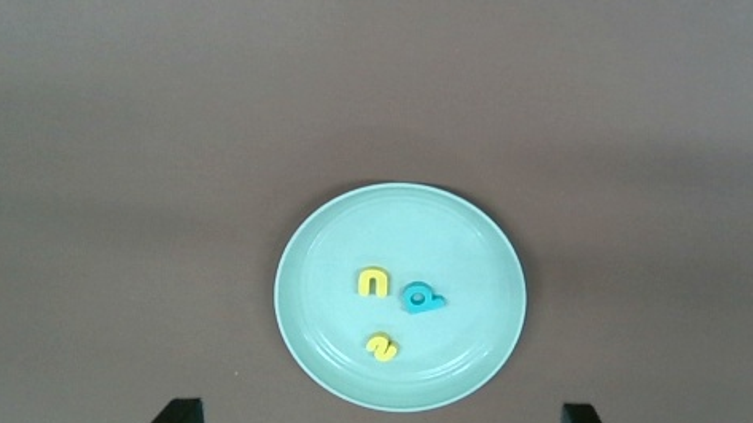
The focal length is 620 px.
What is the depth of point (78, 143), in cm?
47.9
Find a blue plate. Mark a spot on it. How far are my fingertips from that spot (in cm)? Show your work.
Where the fingertips would meet: pixel (388, 417), depth ≈ 16.4 cm
Blue plate: pixel (433, 242), depth ≈ 49.1 cm
Ahead = object depth − fingertip depth = 49.1 − 16.4 = 32.7 cm
Right of the fingertips ≈ 1.5 cm
Down from the fingertips ≈ -2.1 cm
Straight-line distance = √(ahead² + right² + down²) = √(32.7² + 1.5² + (-2.1)²) = 32.8 cm
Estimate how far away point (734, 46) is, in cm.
44.9
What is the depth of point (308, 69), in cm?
45.9
